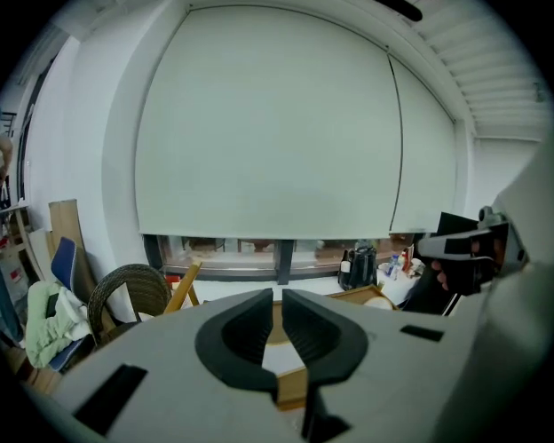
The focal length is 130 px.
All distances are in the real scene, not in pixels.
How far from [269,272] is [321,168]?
779 mm

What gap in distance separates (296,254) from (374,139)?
1099 mm

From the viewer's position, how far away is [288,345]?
27.1 cm

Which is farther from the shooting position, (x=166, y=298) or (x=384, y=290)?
(x=384, y=290)

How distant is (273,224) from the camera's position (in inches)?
28.28

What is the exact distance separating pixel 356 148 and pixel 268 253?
1.00 m

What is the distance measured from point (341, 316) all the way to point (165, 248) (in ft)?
4.07

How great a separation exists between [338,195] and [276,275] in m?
0.67

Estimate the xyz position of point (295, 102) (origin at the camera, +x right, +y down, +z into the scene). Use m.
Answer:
(0.095, -0.638, 0.580)

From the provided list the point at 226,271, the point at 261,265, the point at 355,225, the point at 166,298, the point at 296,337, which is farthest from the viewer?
the point at 261,265

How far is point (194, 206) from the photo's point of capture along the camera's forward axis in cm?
62.7

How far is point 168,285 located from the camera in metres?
0.42

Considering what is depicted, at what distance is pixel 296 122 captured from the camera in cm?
60.9

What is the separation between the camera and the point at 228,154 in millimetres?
597

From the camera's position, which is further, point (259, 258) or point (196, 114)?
point (259, 258)

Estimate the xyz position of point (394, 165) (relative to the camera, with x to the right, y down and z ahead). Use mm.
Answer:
(874, -423, 769)

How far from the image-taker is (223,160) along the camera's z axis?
0.60 metres

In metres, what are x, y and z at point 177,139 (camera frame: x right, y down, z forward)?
(-0.506, -0.416, 0.531)

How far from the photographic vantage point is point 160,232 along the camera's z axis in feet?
2.04

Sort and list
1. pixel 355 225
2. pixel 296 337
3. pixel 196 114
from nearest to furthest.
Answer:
pixel 296 337 → pixel 196 114 → pixel 355 225

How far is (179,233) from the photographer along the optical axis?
0.64 m

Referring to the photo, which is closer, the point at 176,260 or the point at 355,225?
the point at 355,225

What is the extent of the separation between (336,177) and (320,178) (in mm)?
99
